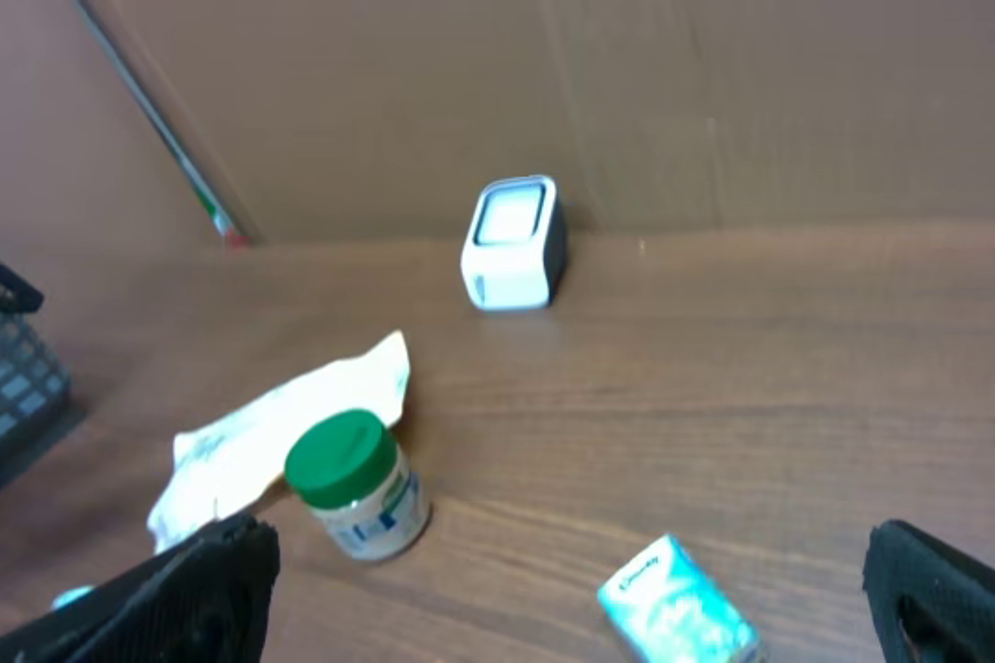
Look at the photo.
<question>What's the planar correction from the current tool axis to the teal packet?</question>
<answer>Right by 4.5 cm, then down by 18.1 cm.</answer>
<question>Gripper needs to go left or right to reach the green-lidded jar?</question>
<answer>Left.</answer>
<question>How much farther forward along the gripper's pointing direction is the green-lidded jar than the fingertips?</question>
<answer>21.6 cm.</answer>
